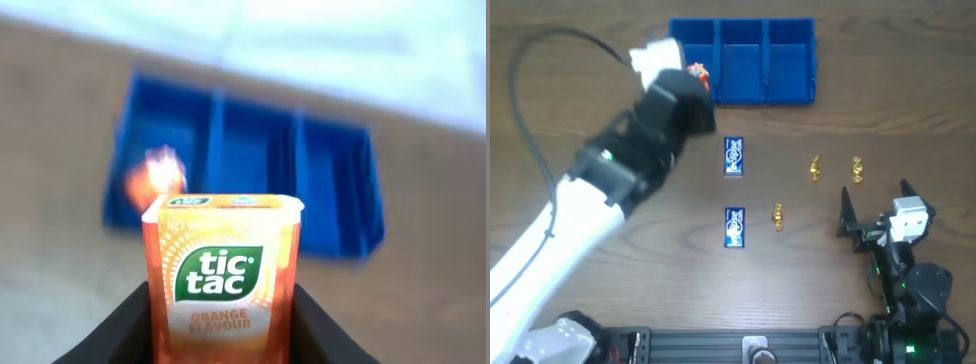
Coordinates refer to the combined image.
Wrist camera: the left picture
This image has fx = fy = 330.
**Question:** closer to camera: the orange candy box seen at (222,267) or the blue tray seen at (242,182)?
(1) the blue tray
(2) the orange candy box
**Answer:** 2

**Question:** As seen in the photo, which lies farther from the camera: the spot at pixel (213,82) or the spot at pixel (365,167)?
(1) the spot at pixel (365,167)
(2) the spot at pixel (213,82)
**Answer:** 2

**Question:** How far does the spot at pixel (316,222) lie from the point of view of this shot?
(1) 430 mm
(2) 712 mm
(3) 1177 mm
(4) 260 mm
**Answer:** 1

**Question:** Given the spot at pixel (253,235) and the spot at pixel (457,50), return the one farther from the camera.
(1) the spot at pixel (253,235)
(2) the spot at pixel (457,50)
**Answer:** 2

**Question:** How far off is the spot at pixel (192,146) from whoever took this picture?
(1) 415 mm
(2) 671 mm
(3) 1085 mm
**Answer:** 1

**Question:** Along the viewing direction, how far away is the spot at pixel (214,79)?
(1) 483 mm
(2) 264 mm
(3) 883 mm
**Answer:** 1

